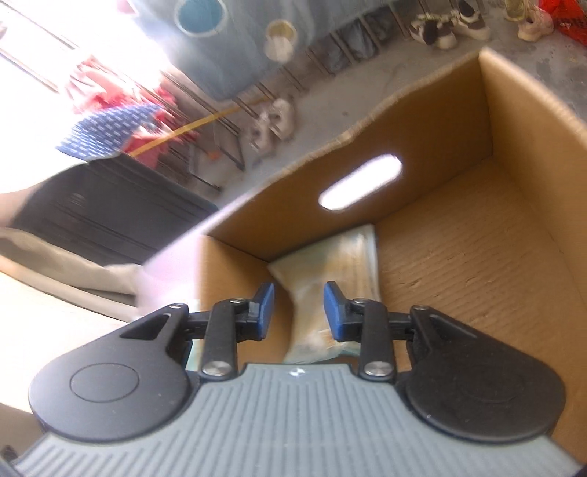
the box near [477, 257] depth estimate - 186 millimeters
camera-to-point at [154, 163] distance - 1331 millimeters
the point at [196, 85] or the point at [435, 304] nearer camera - the point at [435, 304]
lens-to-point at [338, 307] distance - 97 millimeters
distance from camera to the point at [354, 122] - 940 millimeters
